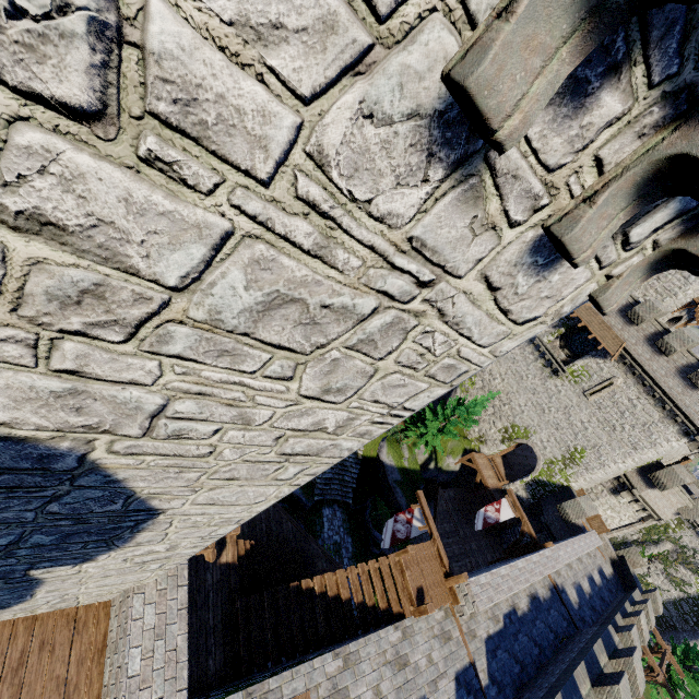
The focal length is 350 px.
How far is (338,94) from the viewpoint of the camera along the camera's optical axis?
1115 millimetres

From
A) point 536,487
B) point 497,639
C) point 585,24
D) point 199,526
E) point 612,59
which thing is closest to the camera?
point 585,24

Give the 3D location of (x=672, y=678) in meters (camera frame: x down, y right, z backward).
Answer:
(29.37, 28.79, -31.17)

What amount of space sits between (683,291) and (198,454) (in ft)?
136

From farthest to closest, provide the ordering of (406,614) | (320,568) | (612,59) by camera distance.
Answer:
(320,568)
(406,614)
(612,59)

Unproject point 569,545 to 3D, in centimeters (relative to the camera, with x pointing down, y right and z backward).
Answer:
(1173, 1316, -2091)

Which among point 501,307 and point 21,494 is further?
point 21,494

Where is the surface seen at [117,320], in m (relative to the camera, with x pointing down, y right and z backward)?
(-0.13, -1.05, -1.58)

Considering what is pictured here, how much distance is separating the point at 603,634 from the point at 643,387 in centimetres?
1799

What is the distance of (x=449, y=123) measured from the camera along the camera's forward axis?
4.20 ft

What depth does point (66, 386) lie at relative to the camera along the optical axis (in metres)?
1.82

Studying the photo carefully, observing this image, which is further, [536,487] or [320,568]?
[536,487]

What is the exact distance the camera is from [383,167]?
1.35 m

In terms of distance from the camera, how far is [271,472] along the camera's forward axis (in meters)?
3.59

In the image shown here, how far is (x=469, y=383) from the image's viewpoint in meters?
35.3

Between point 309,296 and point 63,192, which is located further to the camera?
point 309,296

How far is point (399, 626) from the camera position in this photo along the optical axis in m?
10.7

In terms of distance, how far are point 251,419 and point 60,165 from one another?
1905mm

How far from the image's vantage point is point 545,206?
1724 mm

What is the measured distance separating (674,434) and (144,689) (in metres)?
32.2

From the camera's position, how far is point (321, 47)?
1012mm

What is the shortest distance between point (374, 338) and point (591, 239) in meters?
1.26

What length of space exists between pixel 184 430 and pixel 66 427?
2.17 ft
